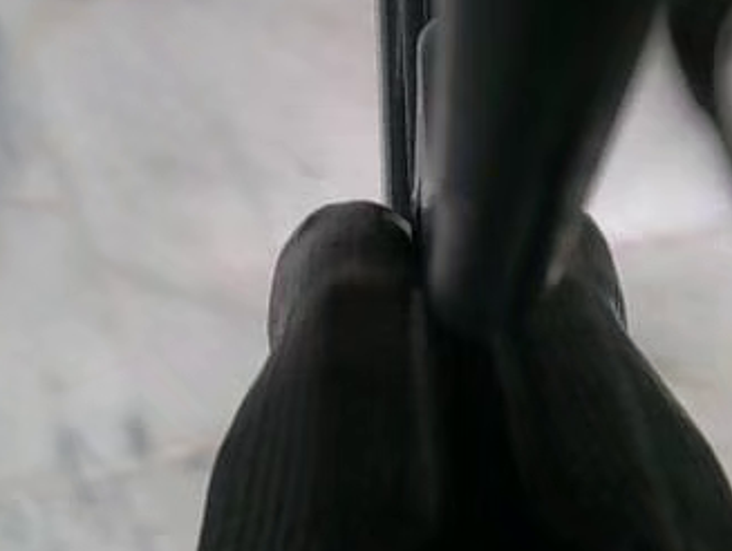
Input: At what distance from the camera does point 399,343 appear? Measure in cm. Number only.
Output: 6.7
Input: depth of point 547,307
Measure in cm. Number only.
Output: 6.8
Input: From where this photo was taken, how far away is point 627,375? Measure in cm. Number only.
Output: 6.5
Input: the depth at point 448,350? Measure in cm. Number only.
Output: 6.8
